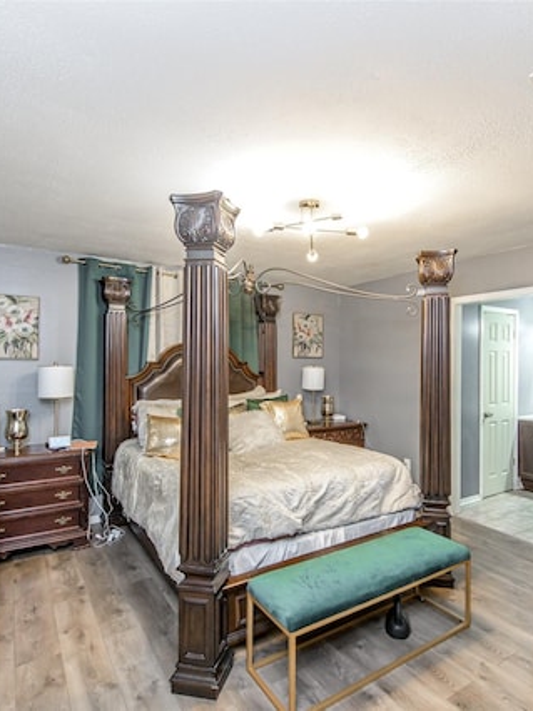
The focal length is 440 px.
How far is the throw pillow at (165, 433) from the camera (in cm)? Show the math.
Opposite edges: (163, 415), (163, 457)
True size ≈ 31.7 cm
Apparent size = 457 - 415 = 42 px
Distance = focal length * true size / apparent size = 440 * 31.7 / 42 = 332.1 cm
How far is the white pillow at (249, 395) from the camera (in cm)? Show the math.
Opposite edges: (228, 401), (265, 390)
True size ≈ 39.8 cm
Apparent size = sqrt((265 - 228)^2 + (401 - 390)^2) = 39 px
Distance = focal length * true size / apparent size = 440 * 39.8 / 39 = 449.0 cm
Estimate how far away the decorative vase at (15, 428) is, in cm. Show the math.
Opposite edges: (17, 408), (17, 454)
True size ≈ 36.5 cm
Apparent size = 454 - 408 = 46 px
Distance = focal length * true size / apparent size = 440 * 36.5 / 46 = 349.1 cm
